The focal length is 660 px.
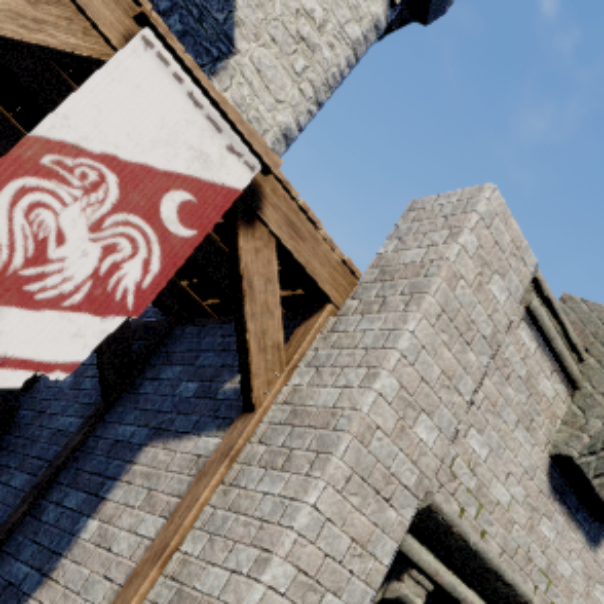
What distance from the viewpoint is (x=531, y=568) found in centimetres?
569

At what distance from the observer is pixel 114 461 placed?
6414mm

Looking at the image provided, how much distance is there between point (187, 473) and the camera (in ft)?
17.7

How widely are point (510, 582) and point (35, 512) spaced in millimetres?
4572

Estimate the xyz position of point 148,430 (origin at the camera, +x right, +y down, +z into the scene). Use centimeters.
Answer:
(-137, 125, 641)

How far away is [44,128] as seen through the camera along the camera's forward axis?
170 inches

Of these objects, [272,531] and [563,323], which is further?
[563,323]

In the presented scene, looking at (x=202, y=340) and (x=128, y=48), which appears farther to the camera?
(x=202, y=340)

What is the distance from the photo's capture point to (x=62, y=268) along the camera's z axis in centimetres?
428

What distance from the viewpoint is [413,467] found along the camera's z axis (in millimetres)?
4795

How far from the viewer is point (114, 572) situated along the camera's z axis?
199 inches

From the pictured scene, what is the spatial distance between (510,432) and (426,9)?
12166mm

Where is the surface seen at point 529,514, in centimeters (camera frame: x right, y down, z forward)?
(214, 201, 572)

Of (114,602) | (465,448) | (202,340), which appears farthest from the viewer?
(202,340)

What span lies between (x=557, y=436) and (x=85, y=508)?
444 cm

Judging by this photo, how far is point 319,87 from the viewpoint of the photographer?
13.4 m

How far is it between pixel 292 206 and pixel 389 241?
1000mm

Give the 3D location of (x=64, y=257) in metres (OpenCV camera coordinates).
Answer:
(-1.34, -0.21, 4.29)

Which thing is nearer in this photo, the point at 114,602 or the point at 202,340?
the point at 114,602

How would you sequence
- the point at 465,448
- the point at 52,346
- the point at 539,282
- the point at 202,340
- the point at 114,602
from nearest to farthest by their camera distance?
the point at 52,346 → the point at 114,602 → the point at 465,448 → the point at 539,282 → the point at 202,340

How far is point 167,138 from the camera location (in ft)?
15.7

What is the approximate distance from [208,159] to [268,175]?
1.63ft

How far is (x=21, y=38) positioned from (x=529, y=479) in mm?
5020
